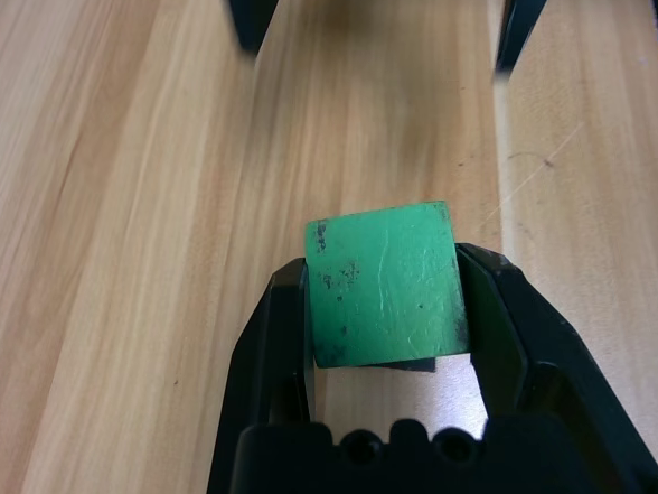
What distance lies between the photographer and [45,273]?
9.22 inches

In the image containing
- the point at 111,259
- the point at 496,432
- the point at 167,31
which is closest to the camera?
the point at 496,432

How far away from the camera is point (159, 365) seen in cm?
21.0

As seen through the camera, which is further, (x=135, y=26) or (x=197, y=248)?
(x=135, y=26)

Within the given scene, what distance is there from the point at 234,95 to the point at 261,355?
21.1 cm

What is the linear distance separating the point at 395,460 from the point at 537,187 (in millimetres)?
196

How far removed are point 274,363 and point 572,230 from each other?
0.18 metres

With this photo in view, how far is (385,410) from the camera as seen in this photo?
0.633ft

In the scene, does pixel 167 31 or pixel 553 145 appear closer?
pixel 553 145

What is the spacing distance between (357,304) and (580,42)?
23.0cm

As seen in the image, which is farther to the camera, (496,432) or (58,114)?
(58,114)

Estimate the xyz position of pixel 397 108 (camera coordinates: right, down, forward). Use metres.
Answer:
(0.038, -0.077, 0.247)

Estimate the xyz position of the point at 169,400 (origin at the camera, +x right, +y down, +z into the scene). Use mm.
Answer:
(-74, 71, 203)

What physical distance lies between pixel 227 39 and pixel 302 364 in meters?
0.25

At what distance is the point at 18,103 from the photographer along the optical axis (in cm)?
27.7

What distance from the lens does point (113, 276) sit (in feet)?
0.75

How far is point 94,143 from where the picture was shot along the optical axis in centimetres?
26.1

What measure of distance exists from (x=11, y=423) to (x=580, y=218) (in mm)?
288

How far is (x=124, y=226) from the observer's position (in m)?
0.24

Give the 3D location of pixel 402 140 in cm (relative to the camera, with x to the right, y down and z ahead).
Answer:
(4.0, -5.8, 24.0)

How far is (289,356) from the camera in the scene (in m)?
0.09

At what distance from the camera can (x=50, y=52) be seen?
0.948ft

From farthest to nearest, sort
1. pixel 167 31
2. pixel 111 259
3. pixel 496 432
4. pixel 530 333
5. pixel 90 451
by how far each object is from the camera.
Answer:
pixel 167 31 > pixel 111 259 > pixel 90 451 > pixel 530 333 > pixel 496 432
